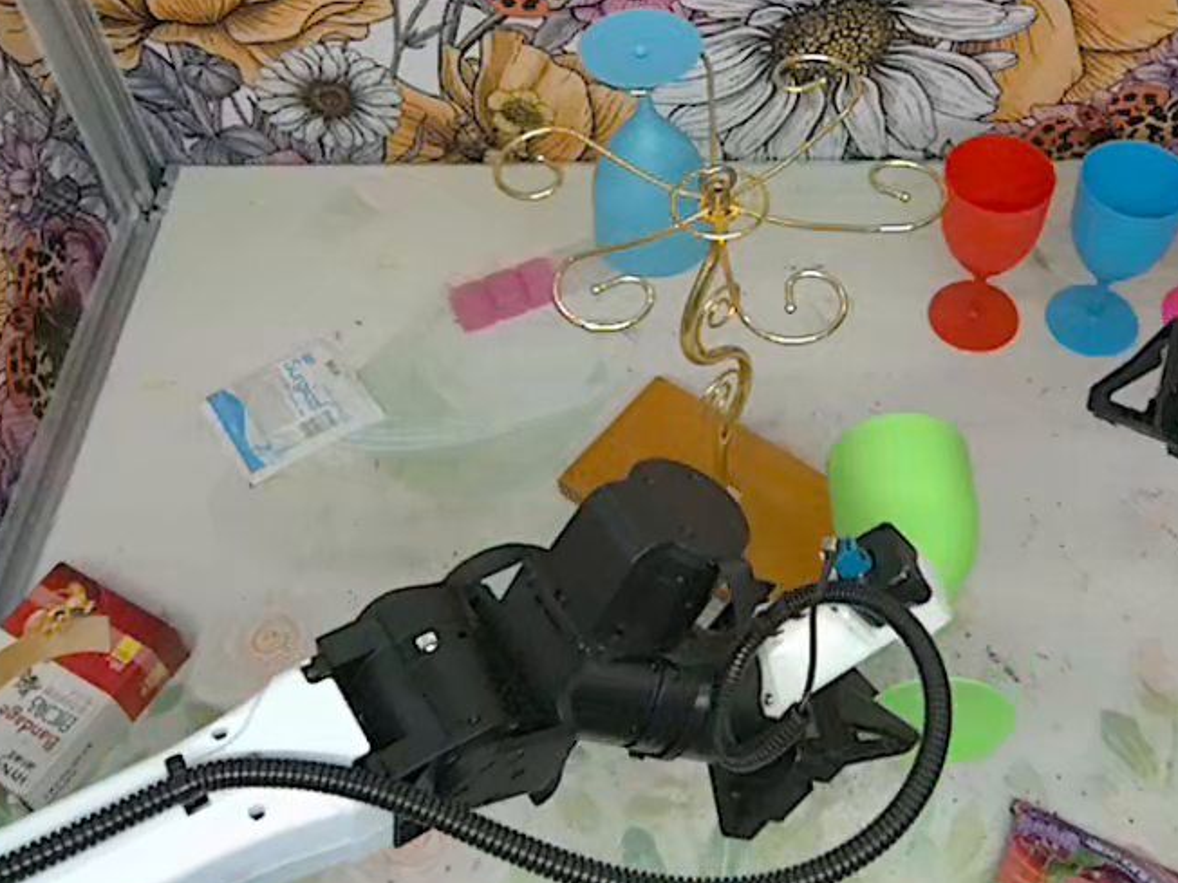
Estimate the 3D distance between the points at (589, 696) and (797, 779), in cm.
10.0
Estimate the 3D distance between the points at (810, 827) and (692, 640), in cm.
33.8
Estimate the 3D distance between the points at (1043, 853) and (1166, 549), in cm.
25.9
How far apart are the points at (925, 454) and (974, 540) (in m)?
0.05
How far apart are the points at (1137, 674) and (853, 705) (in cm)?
39.6
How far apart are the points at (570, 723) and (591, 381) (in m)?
0.57
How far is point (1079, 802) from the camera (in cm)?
88.6
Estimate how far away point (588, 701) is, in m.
0.56
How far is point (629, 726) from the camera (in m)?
0.58
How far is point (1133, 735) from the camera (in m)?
0.91
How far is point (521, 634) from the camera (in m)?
0.56
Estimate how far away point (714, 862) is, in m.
0.86
